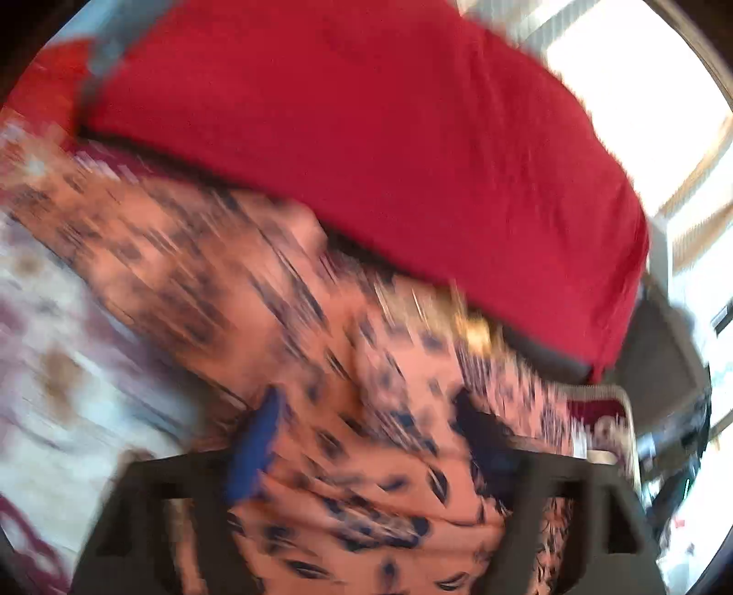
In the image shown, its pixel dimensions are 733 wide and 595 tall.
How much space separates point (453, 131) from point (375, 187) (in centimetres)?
15.4

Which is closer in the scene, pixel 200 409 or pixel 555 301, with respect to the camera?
pixel 200 409

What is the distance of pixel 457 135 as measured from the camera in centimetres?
33.4

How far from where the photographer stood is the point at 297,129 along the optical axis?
0.299 metres

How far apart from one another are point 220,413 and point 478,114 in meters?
0.491

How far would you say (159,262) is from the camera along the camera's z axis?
18.5 cm

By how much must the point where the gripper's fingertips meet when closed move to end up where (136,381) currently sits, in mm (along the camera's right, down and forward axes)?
(-151, 10, 6)

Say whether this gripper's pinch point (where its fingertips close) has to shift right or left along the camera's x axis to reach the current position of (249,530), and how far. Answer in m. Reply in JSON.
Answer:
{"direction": "left", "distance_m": 0.068}

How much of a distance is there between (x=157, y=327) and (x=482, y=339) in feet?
1.201

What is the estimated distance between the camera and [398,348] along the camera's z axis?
0.230m

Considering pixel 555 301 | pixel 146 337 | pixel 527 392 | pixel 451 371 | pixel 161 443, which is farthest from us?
pixel 555 301

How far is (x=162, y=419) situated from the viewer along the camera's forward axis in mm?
137

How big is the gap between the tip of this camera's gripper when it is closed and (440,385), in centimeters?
11.7

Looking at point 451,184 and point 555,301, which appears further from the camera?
point 555,301

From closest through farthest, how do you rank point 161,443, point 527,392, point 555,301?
point 161,443 < point 527,392 < point 555,301

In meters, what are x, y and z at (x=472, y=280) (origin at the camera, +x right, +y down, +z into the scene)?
(0.154, -0.050, 0.386)

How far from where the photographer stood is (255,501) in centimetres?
13.1

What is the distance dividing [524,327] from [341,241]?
32.7 cm

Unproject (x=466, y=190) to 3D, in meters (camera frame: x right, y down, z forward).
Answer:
(0.143, -0.178, 0.355)

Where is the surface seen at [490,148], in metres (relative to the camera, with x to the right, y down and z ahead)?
(0.190, -0.255, 0.345)

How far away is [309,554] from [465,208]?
1.371ft

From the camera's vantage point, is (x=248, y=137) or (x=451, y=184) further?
(x=451, y=184)

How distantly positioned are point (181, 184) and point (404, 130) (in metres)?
0.296

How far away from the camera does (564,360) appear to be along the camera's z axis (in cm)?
46.2

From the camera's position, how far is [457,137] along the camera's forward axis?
33.5 cm

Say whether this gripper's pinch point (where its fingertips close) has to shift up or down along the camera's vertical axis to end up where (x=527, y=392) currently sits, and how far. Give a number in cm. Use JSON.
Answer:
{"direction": "down", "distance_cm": 7.8}

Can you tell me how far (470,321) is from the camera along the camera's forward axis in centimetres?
36.6
